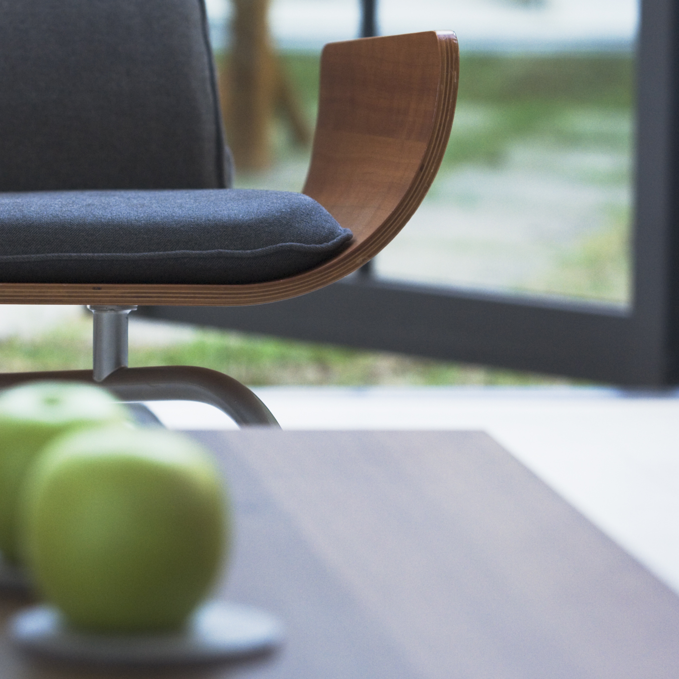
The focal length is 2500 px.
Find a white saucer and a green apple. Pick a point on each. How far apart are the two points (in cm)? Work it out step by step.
White saucer: at (154, 650), depth ≈ 95.4 cm
Green apple: at (124, 528), depth ≈ 95.9 cm
Gap across the image ≈ 4.7 cm
Depth gap = 95.9 - 95.4 = 0.5 cm
Straight-line distance = sqrt(gap across the image^2 + depth gap^2) = sqrt(4.7^2 + 0.5^2) = 4.7 cm
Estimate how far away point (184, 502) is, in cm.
96.6
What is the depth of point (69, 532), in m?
0.961
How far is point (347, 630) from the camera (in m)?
0.977
